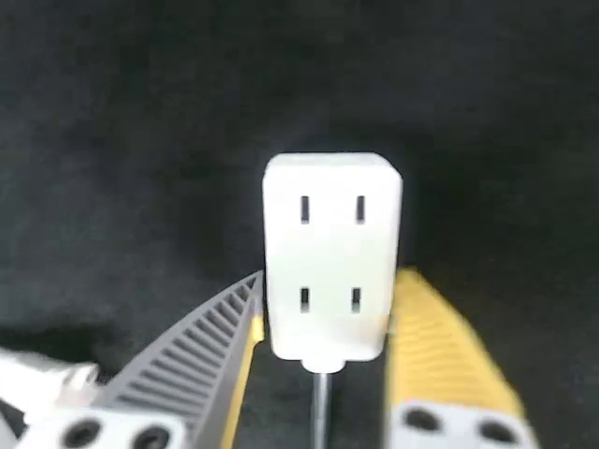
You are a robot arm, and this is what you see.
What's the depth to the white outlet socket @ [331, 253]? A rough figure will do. Approx. 10 centimetres
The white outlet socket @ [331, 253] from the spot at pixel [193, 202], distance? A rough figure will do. Approx. 4 centimetres
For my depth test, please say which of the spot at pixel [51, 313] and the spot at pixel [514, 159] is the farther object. The spot at pixel [51, 313]
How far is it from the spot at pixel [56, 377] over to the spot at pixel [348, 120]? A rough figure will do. Approx. 11 centimetres
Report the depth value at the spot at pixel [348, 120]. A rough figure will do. Approx. 11 centimetres
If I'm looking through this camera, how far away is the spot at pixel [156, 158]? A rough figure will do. Approx. 11 centimetres
